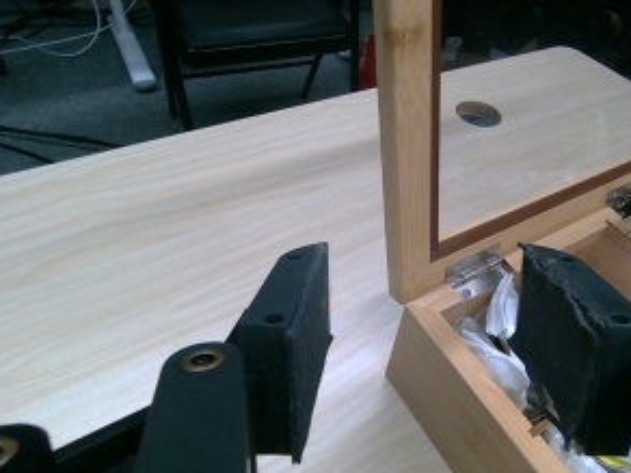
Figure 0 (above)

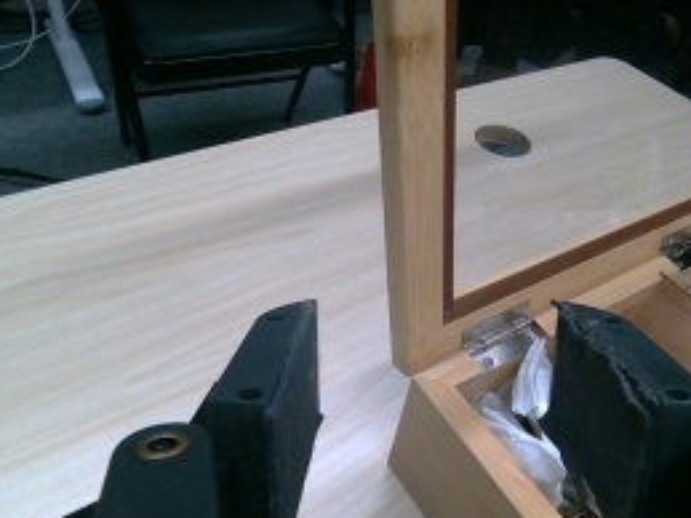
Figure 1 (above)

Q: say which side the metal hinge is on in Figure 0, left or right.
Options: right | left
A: right
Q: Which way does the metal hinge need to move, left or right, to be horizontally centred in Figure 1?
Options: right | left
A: left
